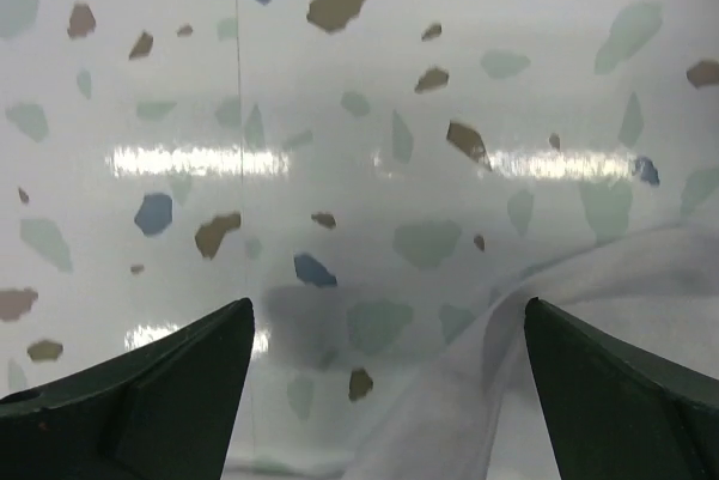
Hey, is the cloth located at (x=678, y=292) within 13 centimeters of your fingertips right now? yep
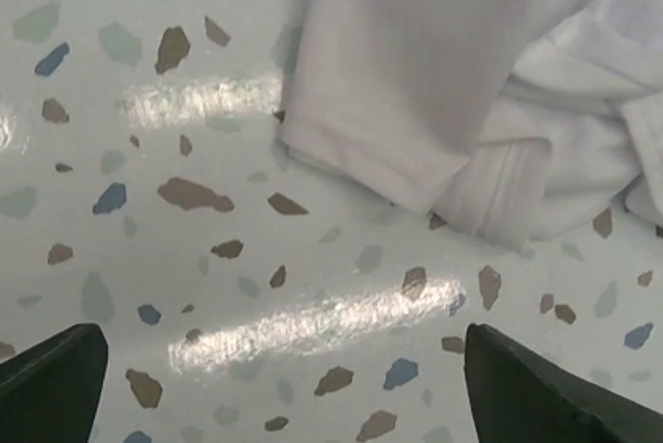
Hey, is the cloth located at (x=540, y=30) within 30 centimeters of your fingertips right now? yep
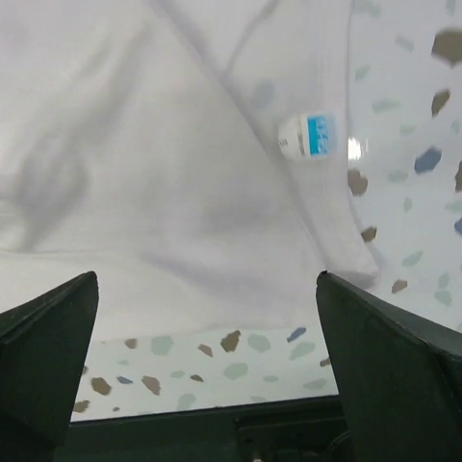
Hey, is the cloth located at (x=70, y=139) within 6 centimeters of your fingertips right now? nope
